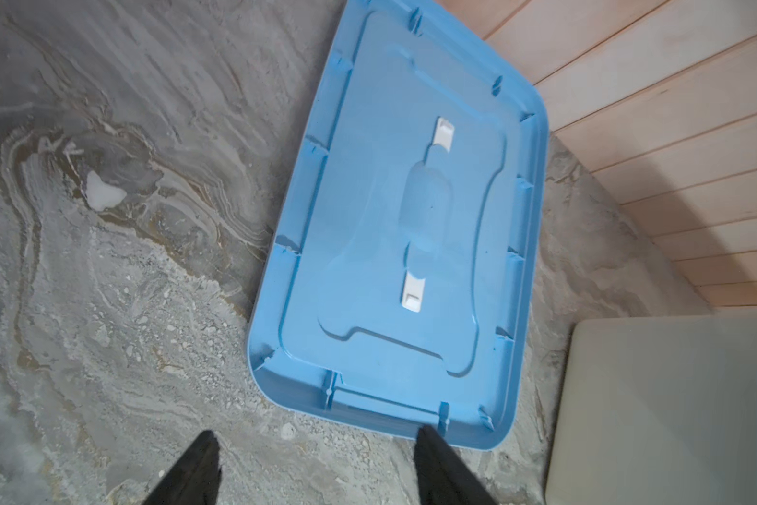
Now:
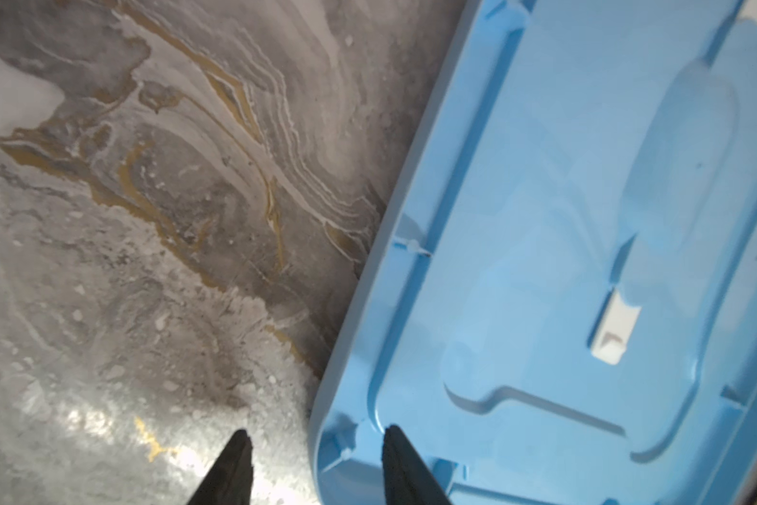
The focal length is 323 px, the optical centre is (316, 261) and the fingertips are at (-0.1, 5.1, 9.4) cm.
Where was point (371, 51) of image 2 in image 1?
[261, 168]
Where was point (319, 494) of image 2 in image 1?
[256, 395]
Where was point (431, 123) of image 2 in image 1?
[289, 195]
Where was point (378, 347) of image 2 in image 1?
[280, 304]
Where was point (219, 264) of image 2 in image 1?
[195, 264]
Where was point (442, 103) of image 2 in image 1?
[293, 186]
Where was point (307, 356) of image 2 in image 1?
[243, 312]
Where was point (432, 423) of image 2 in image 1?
[317, 348]
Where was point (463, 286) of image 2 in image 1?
[321, 270]
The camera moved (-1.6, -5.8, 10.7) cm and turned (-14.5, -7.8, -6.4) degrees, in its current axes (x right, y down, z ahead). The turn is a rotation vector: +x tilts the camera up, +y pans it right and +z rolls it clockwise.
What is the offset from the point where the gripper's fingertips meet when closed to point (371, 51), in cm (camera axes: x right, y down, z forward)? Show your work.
Same point in image 1: (261, 168)
Lens distortion: small
With the camera's turn undone = (261, 168) rotated by (14.5, 7.8, 6.4) degrees = (319, 68)
Parallax in x = 319 - 371 = -52 px
Pixels from centre = 319 - 316 = 3 px
Depth = (focal length × move right - pixels from centre × move ahead) / parallax = (323 × (-1.6) - 3 × 10.7) / (-52) = (-516.8 - 32.1) / (-52) = -548.9 / (-52) = 10.6 cm
Right of the camera ≈ 1.8 cm
Down from the camera ≈ -6.5 cm
From the fingertips = (right, down, depth) - fingertips = (1.8, -6.5, 10.6) - (-0.1, 5.1, 9.4) = (1.9, -11.6, 1.2) cm
Between the fingers? no
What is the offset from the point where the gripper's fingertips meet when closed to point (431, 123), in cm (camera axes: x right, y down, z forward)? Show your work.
Same point in image 1: (289, 195)
Lens distortion: small
With the camera's turn undone = (289, 195) rotated by (14.5, 7.8, 6.4) degrees = (346, 103)
Parallax in x = 346 - 431 = -85 px
Pixels from centre = 346 - 316 = 30 px
Depth = (focal length × move right - pixels from centre × move ahead) / parallax = (323 × (-1.6) - 30 × 10.7) / (-85) = (-516.8 - 321) / (-85) = -837.8 / (-85) = 9.9 cm
Right of the camera ≈ 3.5 cm
Down from the camera ≈ -3.9 cm
From the fingertips = (right, down, depth) - fingertips = (3.5, -3.9, 9.9) - (-0.1, 5.1, 9.4) = (3.6, -9.0, 0.5) cm
Between the fingers? no
